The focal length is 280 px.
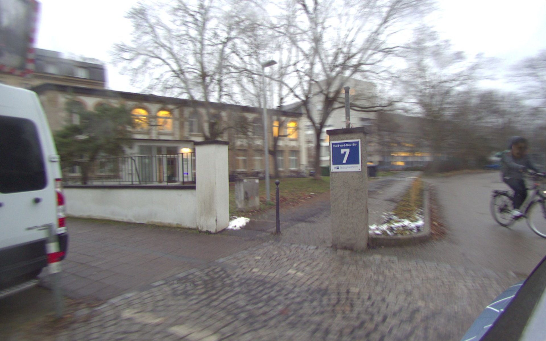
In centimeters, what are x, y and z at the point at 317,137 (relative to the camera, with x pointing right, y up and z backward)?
(1102, 651, -6456)

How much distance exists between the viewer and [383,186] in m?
14.4

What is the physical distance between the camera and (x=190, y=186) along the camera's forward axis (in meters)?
6.40

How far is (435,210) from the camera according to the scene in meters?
7.67

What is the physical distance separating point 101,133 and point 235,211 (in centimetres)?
1354

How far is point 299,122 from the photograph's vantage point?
114ft

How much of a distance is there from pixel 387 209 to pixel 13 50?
826 centimetres

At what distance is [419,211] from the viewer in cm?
707

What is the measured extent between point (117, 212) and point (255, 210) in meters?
3.78

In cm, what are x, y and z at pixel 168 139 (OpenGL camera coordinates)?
(-852, 223, -2386)

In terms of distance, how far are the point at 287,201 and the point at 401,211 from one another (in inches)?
153

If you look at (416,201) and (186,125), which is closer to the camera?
(416,201)

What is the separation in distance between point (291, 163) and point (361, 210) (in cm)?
2708

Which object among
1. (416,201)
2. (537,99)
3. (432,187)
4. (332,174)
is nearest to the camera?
(332,174)

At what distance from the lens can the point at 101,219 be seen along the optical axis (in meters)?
8.05

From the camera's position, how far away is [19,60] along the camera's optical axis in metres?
2.64

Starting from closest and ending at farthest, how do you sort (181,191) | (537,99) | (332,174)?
1. (332,174)
2. (181,191)
3. (537,99)

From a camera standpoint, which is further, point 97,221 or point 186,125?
point 186,125

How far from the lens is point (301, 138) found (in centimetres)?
3485

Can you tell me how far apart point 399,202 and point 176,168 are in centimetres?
718

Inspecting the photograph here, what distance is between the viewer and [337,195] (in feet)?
15.6

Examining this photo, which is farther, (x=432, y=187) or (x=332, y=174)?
(x=432, y=187)

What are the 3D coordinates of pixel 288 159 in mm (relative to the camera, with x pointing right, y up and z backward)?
(2321, 872, -33694)
